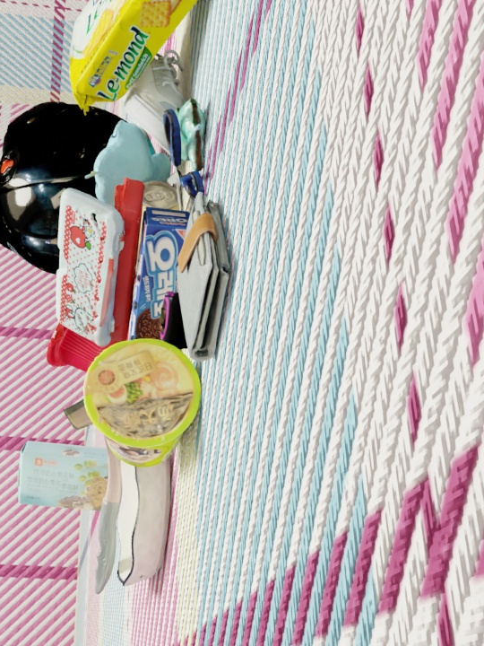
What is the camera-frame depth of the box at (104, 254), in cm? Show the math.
Edges: (123, 181), (106, 345)
True size across the line of sight ≈ 18.9 cm
Size in pixels = sqrt((123 - 106)^2 + (345 - 181)^2) = 165 px
Focal length ≈ 820 px
Depth = focal length * true size / size in pixels = 820 * 18.9 / 165 = 93.9 cm
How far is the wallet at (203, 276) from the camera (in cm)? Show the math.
Edges: (201, 192), (201, 360)
True size across the line of sight ≈ 15.1 cm
Size in pixels = 360 - 192 = 168 px
Depth = focal length * true size / size in pixels = 820 * 15.1 / 168 = 73.7 cm
